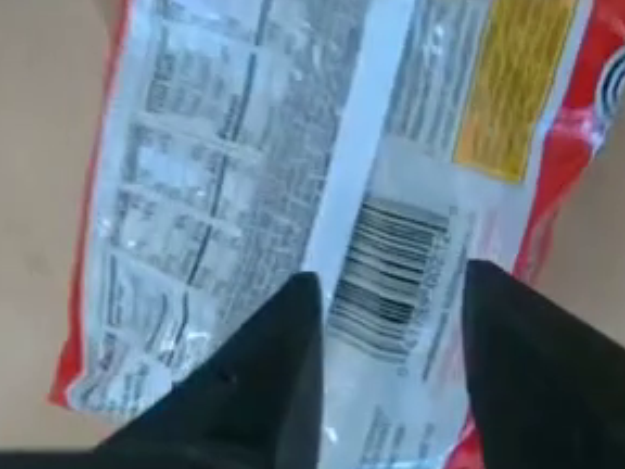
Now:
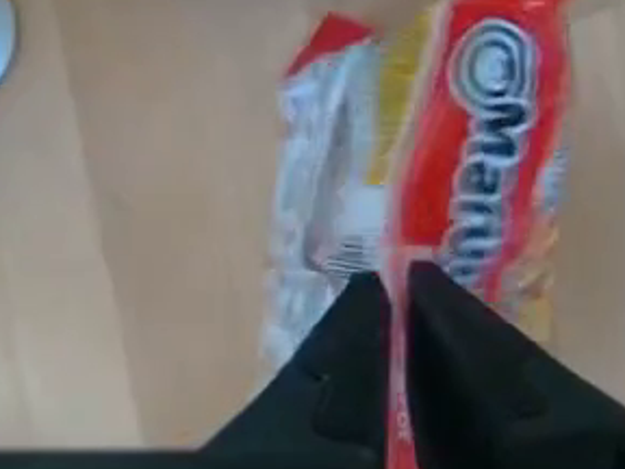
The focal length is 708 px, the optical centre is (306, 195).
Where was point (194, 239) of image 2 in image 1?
[5, 243]
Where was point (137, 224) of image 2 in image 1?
out of view
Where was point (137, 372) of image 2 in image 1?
out of view
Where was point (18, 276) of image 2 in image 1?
out of view
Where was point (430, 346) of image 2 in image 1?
on the gripper
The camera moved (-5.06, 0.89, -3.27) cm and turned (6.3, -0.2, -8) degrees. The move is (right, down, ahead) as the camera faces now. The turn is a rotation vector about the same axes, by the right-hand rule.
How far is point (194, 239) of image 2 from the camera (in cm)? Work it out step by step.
Same point in image 1: (5, 243)
Lens distortion: small
Corrected for the turn = (5, 243) rotated by (-6.3, 0.2, 8) degrees = (-4, 279)
Disparity in x = -4 - 194 = -198 px
Pixels from centre = -4 - 306 = -310 px
Depth = (focal length × move right - pixels from centre × move ahead) / disparity = (708 × (-5.06) - (-310) × (-3.27)) / (-198) = (-3582.48 - 1013.7) / (-198) = -4596.18 / (-198) = 23.2 cm
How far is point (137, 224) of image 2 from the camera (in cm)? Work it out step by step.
Same point in image 1: out of view, so can't triangulate
Estimated depth ≈ 23.9 cm
